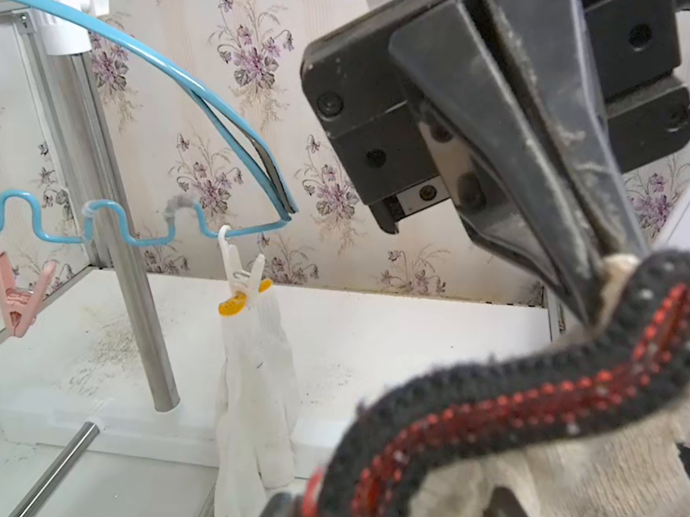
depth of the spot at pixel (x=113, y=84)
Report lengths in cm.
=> 81.7 centimetres
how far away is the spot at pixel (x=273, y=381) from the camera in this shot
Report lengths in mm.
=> 448 millimetres
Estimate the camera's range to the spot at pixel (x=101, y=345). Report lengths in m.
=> 0.723 metres
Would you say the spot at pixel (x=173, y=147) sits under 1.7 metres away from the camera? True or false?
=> True
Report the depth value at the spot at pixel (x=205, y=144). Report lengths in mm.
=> 821 millimetres
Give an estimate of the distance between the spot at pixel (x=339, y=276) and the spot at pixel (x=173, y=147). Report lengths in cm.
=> 32.0 centimetres
